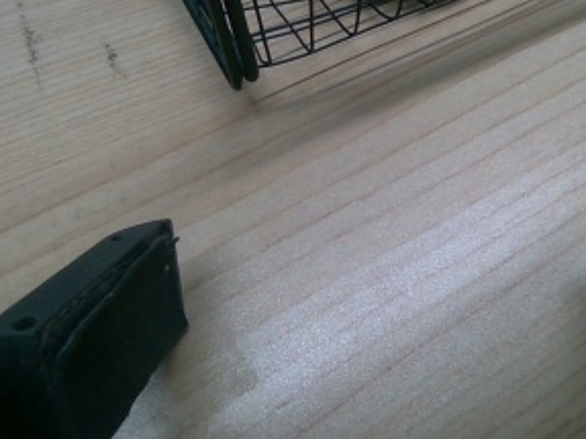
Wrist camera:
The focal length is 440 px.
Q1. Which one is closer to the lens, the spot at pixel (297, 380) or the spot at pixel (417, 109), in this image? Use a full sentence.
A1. Depth-wise, of the spot at pixel (297, 380) and the spot at pixel (417, 109), the nearer is the spot at pixel (297, 380).

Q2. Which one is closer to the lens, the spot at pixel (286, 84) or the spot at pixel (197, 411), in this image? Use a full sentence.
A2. Depth-wise, of the spot at pixel (286, 84) and the spot at pixel (197, 411), the nearer is the spot at pixel (197, 411).

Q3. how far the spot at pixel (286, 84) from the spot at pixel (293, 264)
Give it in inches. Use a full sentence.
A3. distance from the spot at pixel (286, 84) to the spot at pixel (293, 264) is roughly 2.2 in

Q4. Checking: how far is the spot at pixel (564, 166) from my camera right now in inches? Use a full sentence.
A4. From the lens, the spot at pixel (564, 166) is about 4.2 in away.

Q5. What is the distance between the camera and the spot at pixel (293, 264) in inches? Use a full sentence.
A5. The camera sees the spot at pixel (293, 264) at a depth of 4.1 in.

